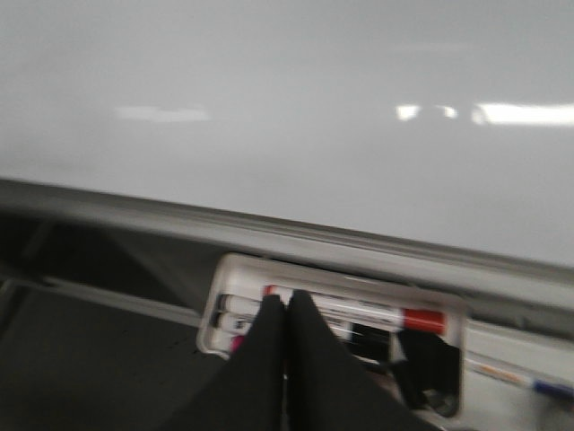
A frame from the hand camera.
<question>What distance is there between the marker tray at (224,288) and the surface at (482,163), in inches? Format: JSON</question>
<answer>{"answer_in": 9.8}</answer>
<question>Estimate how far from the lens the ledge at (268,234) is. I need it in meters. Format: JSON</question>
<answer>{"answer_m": 0.219}</answer>
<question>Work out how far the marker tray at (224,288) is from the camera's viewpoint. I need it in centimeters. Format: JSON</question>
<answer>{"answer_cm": 37.2}</answer>
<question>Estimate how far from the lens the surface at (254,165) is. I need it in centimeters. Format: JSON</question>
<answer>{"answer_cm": 21.3}</answer>
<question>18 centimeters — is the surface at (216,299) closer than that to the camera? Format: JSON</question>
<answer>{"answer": false}</answer>
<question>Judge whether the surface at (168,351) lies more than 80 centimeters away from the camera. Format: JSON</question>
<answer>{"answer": true}</answer>
